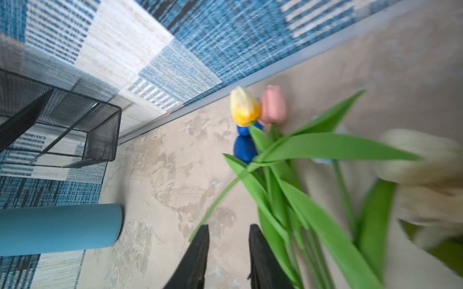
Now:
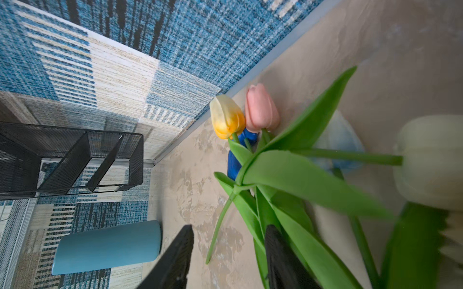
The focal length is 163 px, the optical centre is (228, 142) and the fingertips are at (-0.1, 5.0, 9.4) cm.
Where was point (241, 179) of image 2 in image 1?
[264, 157]
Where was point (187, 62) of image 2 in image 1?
[201, 48]
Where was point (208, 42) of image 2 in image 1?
[229, 36]
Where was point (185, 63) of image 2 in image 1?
[198, 48]
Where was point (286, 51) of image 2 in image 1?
[295, 66]
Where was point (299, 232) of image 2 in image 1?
[305, 200]
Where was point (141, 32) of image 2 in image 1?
[169, 5]
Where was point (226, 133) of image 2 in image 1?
[246, 120]
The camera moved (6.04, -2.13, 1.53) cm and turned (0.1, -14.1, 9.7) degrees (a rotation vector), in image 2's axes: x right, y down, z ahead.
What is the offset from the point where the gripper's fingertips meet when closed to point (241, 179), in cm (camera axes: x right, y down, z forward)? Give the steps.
Match in image 1: (264, 157)
Lens distortion: small
Without the rotation = (264, 157) rotated by (-0.1, 14.1, -9.7) degrees = (312, 148)
Disparity in x = 312 - 241 = 71 px
Pixels from centre = 312 - 228 = 84 px
Depth = (focal length × move right - pixels from centre × move ahead) / disparity = (163 × 6.04 - 84 × 1.53) / 71 = (984.52 - 128.52) / 71 = 856 / 71 = 12.1 cm
Right of the camera ≈ 0.9 cm
Down from the camera ≈ 2.6 cm
Offset = (right, down, depth) - fingertips = (0.9, 2.6, 12.1) - (-0.1, 5.0, 9.4) = (1.0, -2.4, 2.7) cm
If I closed now, would that point be between the fingertips? no
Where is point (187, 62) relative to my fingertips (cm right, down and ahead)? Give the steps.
Match in image 1: (201, 48)
Lens distortion: small
Without the rotation = (201, 48) rotated by (-0.1, 14.1, -9.7) degrees = (226, 53)
Disparity in x = 226 - 187 = 39 px
Pixels from centre = 226 - 228 = -2 px
Depth = (focal length × move right - pixels from centre × move ahead) / disparity = (163 × 6.04 - (-2) × 1.53) / 39 = (984.52 - (-3.06)) / 39 = 987.58 / 39 = 25.3 cm
Right of the camera ≈ -6.4 cm
Down from the camera ≈ -11.7 cm
Offset = (right, down, depth) - fingertips = (-6.4, -11.7, 25.3) - (-0.1, 5.0, 9.4) = (-6.3, -16.7, 15.9) cm
If I closed now, would that point be between the fingertips? no
